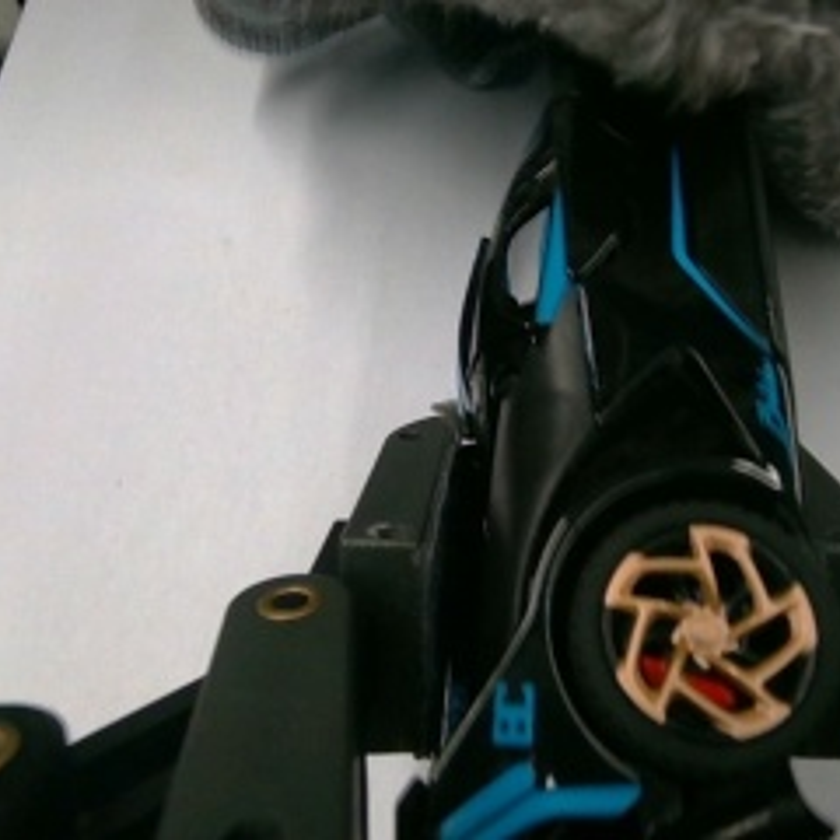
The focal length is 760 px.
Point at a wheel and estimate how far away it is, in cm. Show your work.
Position in the image: (705, 617)
Opposite edges: (705, 505), (705, 778)
Size in pixels = 778 − 505 = 273 px
True size ≈ 2.1 cm
Distance from the camera = focal length × true size ÷ size in pixels = 760 × 2.1 ÷ 273 = 5.8 cm
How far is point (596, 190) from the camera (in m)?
0.090
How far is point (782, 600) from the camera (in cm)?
5.9
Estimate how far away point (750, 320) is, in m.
0.081
